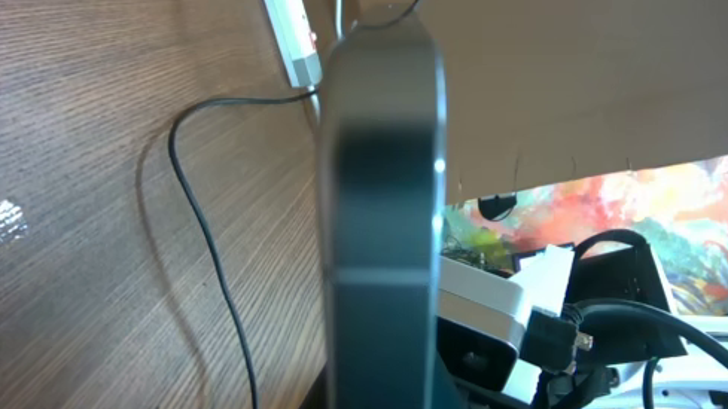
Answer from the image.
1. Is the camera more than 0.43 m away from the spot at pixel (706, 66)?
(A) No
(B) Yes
(B)
